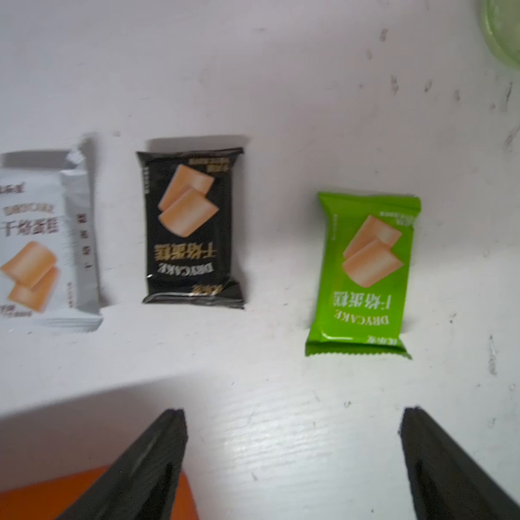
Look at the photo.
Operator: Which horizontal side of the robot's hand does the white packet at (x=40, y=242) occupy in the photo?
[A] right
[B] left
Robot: [B]
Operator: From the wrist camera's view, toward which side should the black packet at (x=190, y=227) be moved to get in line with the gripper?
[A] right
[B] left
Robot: [A]
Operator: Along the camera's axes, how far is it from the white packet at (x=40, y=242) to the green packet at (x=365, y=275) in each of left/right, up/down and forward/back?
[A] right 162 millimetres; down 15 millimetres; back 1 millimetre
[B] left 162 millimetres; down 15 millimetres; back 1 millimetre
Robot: [A]
